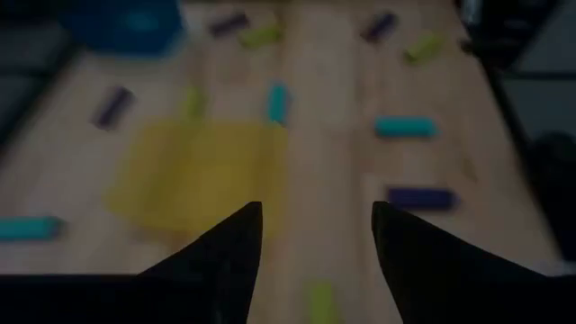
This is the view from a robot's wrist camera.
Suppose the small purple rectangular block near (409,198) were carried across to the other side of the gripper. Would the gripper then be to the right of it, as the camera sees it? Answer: yes
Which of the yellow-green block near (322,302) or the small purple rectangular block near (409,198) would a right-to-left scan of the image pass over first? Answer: the small purple rectangular block
